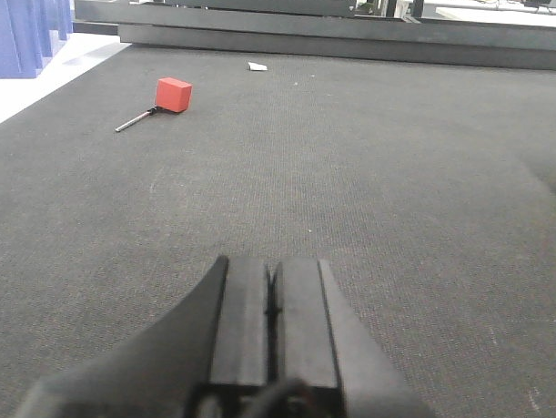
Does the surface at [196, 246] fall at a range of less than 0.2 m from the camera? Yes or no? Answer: no
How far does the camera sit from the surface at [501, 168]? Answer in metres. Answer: 0.504 m
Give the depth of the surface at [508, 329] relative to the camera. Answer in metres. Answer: 0.286 m
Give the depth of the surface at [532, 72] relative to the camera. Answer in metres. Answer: 0.965 m
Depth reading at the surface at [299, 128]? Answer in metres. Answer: 0.574 m
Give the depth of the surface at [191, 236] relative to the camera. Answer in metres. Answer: 0.346 m
